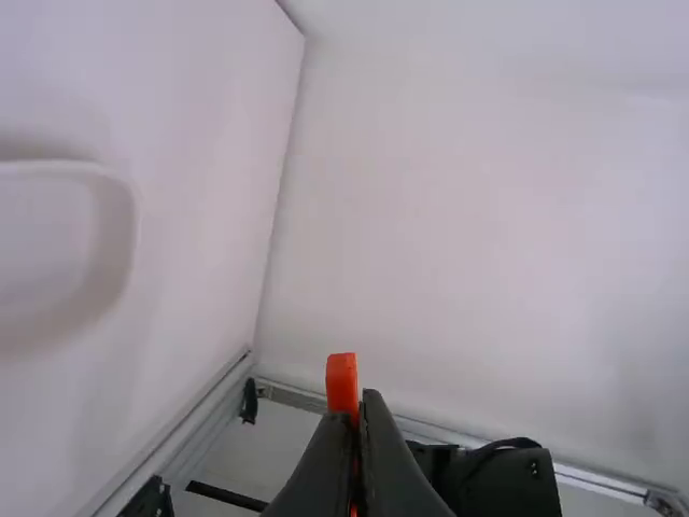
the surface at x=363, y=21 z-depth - 0.723 meters.
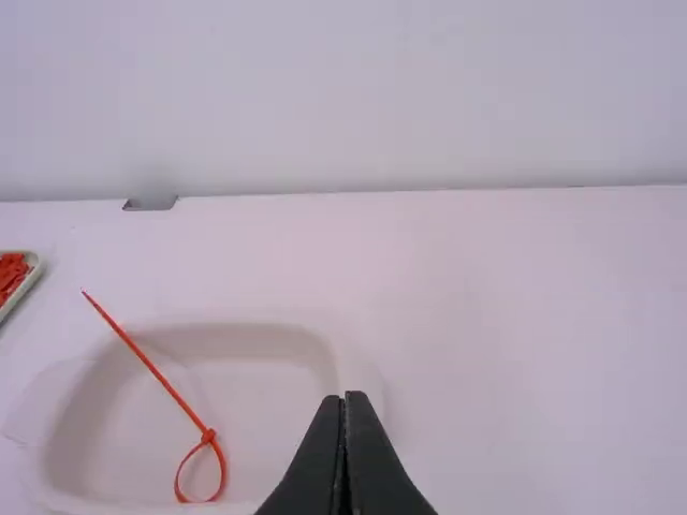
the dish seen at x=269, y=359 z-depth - 0.335 meters.
